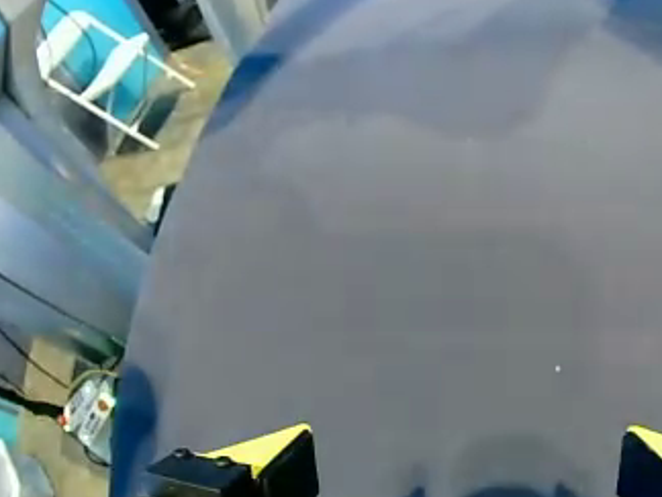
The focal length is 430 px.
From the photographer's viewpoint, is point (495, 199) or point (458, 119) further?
point (458, 119)

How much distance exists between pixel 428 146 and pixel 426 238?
97 mm

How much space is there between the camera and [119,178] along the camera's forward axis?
6.739 ft

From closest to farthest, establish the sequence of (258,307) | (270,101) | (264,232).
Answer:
(258,307)
(264,232)
(270,101)

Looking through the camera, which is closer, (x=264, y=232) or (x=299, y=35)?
(x=264, y=232)

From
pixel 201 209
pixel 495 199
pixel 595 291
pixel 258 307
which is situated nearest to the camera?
pixel 595 291

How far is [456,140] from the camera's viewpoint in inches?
14.51

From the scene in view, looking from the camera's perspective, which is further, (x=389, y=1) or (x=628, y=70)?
(x=389, y=1)

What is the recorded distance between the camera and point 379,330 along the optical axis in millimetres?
310

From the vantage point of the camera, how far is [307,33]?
0.56m

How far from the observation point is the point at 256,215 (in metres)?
0.41

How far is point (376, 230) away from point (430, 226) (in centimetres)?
4.4

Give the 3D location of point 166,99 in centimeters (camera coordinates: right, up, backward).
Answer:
(-99.9, 83.5, -226.3)

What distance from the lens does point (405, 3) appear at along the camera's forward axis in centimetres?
52.4

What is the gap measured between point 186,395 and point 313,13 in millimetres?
538

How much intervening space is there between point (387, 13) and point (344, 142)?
24.3 centimetres

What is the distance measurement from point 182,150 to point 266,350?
5.845 feet

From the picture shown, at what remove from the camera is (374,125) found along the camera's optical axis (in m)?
0.41

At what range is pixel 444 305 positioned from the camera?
29.9cm

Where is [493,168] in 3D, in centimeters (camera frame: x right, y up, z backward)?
(13.4, 6.9, -34.0)

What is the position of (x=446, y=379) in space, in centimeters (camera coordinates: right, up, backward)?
(7.5, -8.9, -27.3)

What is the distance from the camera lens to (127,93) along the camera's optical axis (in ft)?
7.43

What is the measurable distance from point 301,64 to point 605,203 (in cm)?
40.1
